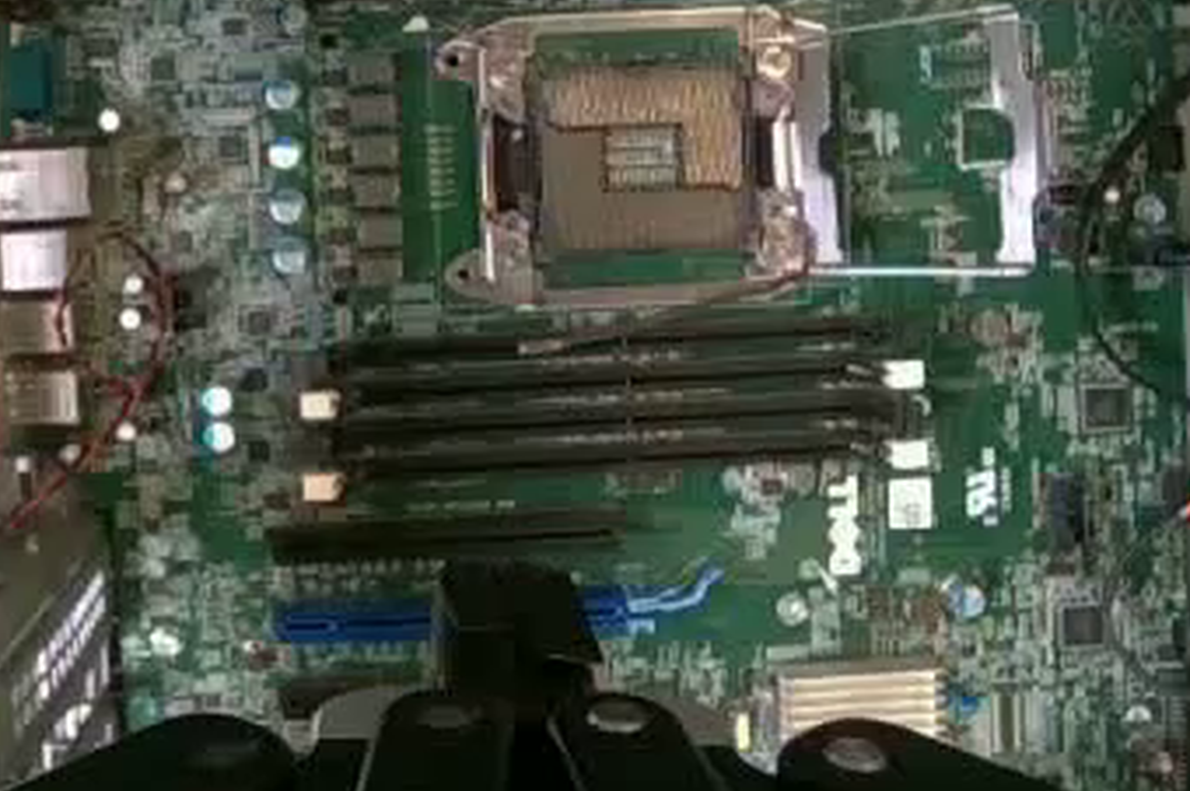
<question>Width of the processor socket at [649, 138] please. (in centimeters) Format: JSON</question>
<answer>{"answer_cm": 9}</answer>
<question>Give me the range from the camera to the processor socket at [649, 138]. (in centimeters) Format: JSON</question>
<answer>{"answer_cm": 36}</answer>
